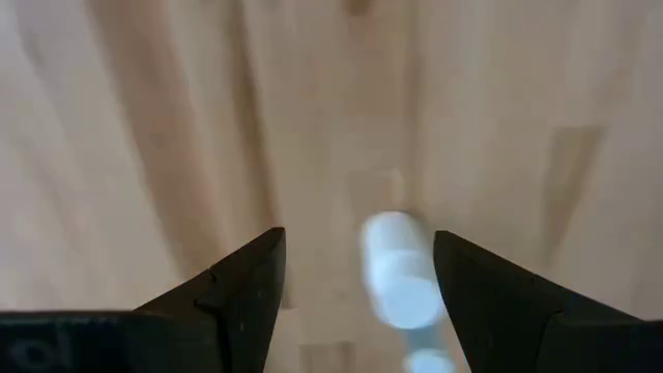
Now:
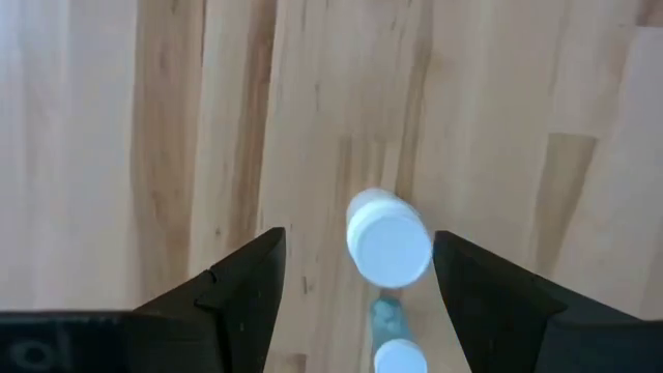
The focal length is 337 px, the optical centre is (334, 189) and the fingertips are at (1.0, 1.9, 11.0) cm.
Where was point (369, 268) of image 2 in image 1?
[392, 310]
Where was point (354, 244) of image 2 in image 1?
[380, 285]
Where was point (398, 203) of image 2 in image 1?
[408, 237]
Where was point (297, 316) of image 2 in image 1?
[337, 317]
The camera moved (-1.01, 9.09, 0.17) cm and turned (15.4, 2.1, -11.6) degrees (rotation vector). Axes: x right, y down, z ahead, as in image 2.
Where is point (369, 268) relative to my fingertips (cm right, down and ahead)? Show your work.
Same point in image 1: (392, 310)
Lens distortion: small
With the camera's turn undone = (392, 310) rotated by (-15.4, -2.1, 11.6) degrees = (348, 435)
Parallax in y = 435 - 268 = 167 px
Pixels from centre = 435 - 189 = 246 px
Depth = (focal length * move down - pixels from centre * move ahead) / parallax = (337 * 9.09 - 246 * 0.17) / 167 = (3063.33 - 41.82) / 167 = 3021.51 / 167 = 18.1 cm
Right of the camera = (x - centre x) * depth / focal length = (369 - 334) * 18.1 / 337 = 1.9 cm
Down from the camera = (y - centre y) * depth / focal length = (268 - 189) * 18.1 / 337 = 4.2 cm
From the fingertips = (right, down, depth) - fingertips = (1.9, 4.2, 18.1) - (1.0, 1.9, 11.0) = (0.9, 2.3, 7.1) cm
Between the fingers? no
